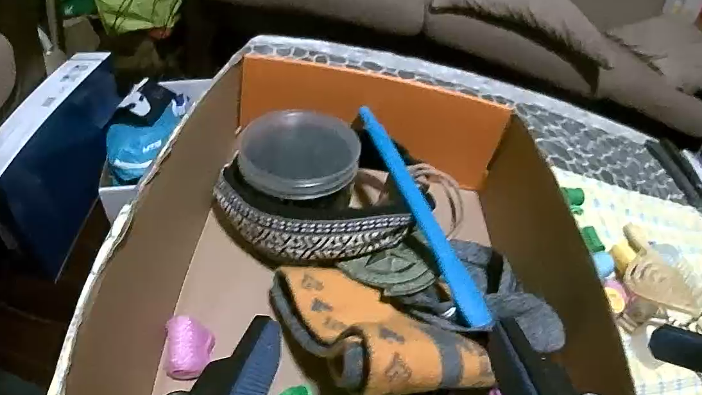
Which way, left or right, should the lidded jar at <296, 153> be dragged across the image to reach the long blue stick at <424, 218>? right
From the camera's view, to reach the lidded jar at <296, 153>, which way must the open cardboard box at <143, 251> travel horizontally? right
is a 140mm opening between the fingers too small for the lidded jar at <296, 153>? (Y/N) N
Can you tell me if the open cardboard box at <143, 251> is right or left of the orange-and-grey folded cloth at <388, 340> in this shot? left
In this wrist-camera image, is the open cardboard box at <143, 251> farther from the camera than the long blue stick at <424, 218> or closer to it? closer
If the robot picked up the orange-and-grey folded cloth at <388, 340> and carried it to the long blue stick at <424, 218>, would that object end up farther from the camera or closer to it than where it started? farther
